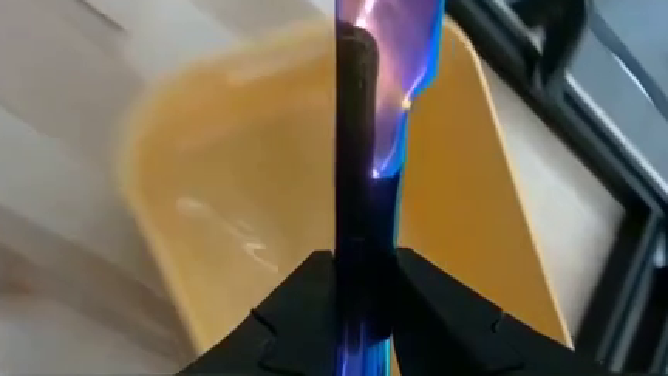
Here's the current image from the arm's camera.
Prompt: Taking depth into account, what's the distance between point (161, 356) and point (546, 192)? In cm, please.
Response: 25.8 centimetres

Prompt: Is point (456, 6) more remote from the camera than point (631, 353)? Answer yes or no.
Response: No

Prompt: How far does the camera sit from point (161, 356)? In cm, please.
Response: 22.2 centimetres

